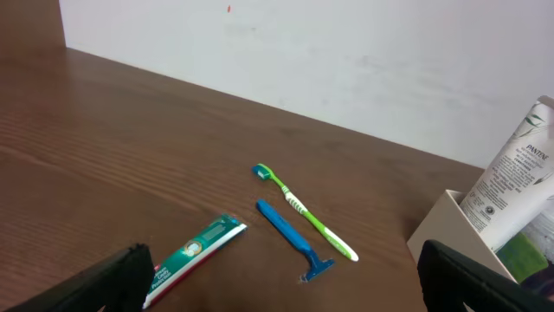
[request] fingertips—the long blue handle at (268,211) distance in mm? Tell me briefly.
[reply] roughly 238 mm
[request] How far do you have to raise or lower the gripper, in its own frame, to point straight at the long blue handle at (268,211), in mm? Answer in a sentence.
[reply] The up/down offset of the long blue handle at (268,211) from the tool axis, in the gripper's frame, is 132 mm down.
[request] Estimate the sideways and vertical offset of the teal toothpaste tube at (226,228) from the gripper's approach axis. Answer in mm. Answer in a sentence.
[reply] Move the gripper 55 mm left and 125 mm down.
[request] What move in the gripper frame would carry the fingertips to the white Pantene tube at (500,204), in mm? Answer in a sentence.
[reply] The hand-frame displacement from the fingertips to the white Pantene tube at (500,204) is 205 mm right, 81 mm down and 141 mm forward.
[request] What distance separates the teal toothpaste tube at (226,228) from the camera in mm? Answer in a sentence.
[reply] It's 294 mm away.
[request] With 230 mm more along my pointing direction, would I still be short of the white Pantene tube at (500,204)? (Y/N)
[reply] N
